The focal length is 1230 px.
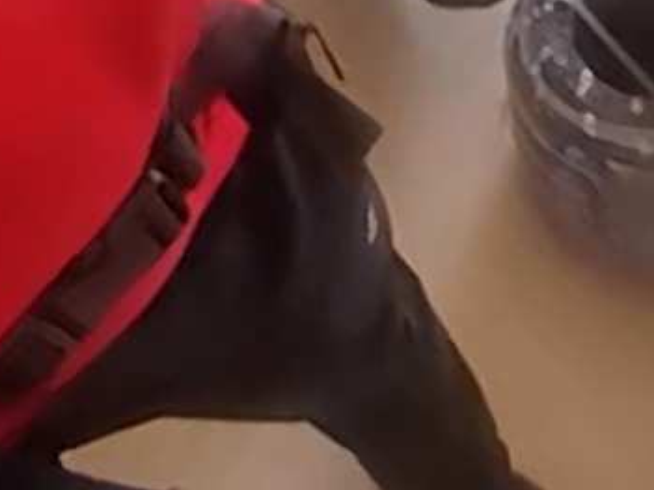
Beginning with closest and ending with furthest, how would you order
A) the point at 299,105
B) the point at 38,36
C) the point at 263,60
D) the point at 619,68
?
the point at 38,36 < the point at 263,60 < the point at 299,105 < the point at 619,68

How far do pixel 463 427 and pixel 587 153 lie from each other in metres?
0.309

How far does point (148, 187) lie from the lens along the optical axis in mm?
417

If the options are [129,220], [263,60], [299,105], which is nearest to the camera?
[129,220]

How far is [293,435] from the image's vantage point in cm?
110.9

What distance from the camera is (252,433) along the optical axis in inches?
41.30

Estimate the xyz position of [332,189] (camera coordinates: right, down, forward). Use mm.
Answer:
(3, -30, 671)

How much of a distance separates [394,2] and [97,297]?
1.223 meters

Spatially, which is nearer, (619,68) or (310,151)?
(310,151)

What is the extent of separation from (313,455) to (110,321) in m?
0.714

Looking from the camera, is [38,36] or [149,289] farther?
[149,289]

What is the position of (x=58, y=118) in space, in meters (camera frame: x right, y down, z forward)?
(-0.069, -0.033, 0.333)

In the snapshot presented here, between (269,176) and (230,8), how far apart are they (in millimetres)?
190

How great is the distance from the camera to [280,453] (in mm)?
1088

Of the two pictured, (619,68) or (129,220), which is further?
(619,68)

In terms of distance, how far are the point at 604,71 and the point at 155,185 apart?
911 mm

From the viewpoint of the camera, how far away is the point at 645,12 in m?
1.287

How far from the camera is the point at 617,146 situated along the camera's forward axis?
116.8 cm

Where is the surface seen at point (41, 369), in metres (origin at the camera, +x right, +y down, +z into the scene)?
(-0.091, 0.040, 0.424)

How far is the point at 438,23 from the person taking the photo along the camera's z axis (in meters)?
1.614

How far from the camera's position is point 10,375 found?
1.376 ft

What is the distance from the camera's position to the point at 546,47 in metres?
1.240
